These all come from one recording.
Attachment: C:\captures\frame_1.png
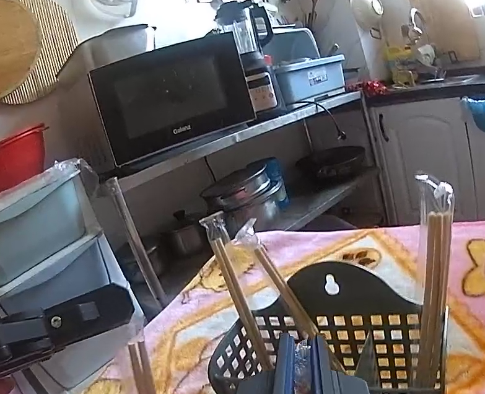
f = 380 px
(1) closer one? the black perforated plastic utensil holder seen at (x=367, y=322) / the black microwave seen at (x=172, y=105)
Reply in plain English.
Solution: Comparing how far the black perforated plastic utensil holder seen at (x=367, y=322) and the black microwave seen at (x=172, y=105) are from the camera, the nearer is the black perforated plastic utensil holder.
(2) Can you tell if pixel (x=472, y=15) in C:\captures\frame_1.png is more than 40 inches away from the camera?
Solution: yes
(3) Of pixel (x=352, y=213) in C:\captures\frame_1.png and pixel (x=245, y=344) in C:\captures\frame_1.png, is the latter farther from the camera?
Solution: no
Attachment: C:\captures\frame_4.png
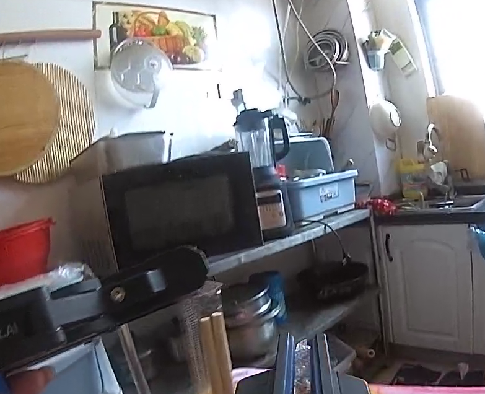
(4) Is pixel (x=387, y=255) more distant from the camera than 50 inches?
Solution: yes
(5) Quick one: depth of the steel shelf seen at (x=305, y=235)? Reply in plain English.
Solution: Judging by eye, the steel shelf seen at (x=305, y=235) is 49.7 inches from the camera.
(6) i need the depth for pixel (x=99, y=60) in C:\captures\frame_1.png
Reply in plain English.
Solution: Pixel (x=99, y=60) in C:\captures\frame_1.png appears at a camera distance of 34.8 inches.
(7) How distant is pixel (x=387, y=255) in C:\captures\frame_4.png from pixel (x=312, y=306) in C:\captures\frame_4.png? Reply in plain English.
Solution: A straight line from pixel (x=312, y=306) in C:\captures\frame_4.png to pixel (x=387, y=255) in C:\captures\frame_4.png would be 16.5 inches long.
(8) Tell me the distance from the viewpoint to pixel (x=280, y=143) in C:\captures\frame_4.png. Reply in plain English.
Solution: Pixel (x=280, y=143) in C:\captures\frame_4.png lies at roughly 51.1 inches from the camera.
